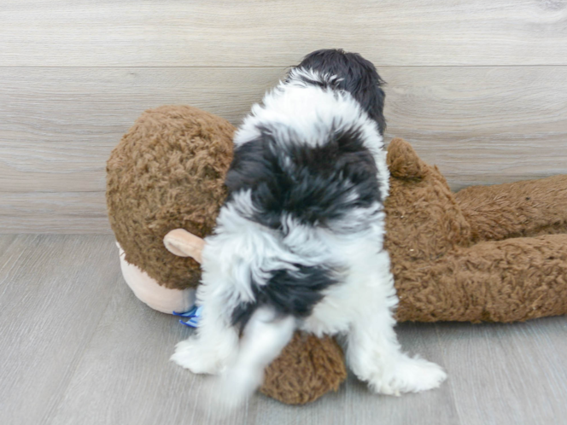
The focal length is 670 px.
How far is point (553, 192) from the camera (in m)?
0.747
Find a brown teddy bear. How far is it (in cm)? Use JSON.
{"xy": [423, 242], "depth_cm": 64.4}
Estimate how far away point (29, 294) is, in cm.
73.0
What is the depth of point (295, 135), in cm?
57.3
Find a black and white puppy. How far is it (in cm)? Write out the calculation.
Pixel: (305, 236)
Opposite edges: (246, 398), (328, 49)
Size in pixels = √((328 - 246)² + (398 - 49)²) = 359 px
Real size ≈ 30.3 cm
Depth = focal length × real size / size in pixels = 670 × 30.3 / 359 = 56.5 cm
